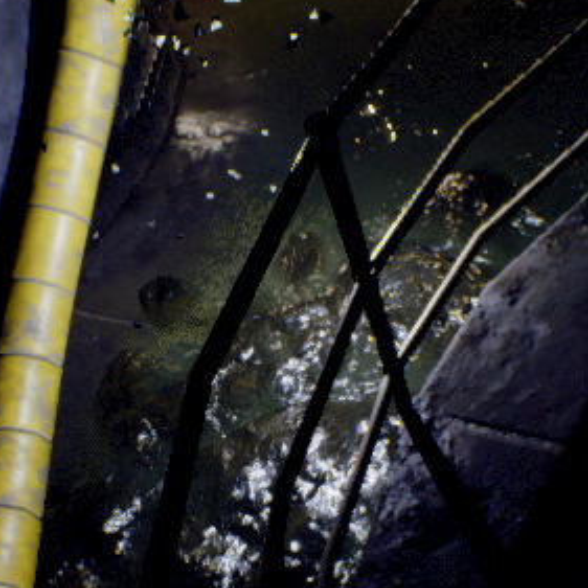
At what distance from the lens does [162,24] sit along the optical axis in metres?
7.00

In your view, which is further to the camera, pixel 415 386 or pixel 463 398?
pixel 415 386

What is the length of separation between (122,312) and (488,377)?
2816 millimetres

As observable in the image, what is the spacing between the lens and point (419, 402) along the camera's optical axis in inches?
99.5

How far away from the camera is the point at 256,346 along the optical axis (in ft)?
13.2

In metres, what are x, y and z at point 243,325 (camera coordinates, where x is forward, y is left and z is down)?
(4.17, 0.32, 0.22)

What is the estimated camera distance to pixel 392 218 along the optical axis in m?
4.53

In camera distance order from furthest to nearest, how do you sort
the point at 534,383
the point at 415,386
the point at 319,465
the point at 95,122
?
the point at 95,122 → the point at 415,386 → the point at 319,465 → the point at 534,383

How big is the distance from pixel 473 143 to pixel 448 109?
1.59ft

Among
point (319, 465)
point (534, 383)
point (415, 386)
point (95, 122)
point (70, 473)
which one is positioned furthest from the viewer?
point (95, 122)

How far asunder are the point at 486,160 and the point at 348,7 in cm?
289

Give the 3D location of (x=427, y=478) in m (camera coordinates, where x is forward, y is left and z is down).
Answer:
(2.30, -0.47, 0.65)

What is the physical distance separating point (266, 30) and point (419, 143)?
8.08 ft

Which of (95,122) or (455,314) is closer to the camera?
(455,314)

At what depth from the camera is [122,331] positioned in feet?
14.8

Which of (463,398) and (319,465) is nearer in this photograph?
(463,398)

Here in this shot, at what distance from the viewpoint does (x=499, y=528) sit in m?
2.11

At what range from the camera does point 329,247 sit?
452 centimetres

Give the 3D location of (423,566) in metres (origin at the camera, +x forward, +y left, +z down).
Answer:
(2.09, -0.42, 0.88)

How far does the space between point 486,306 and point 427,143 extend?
2.71 meters

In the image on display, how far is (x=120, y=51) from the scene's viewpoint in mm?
4254

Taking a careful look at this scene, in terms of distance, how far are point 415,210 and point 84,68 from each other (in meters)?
2.78

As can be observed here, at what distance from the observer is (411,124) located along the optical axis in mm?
5435
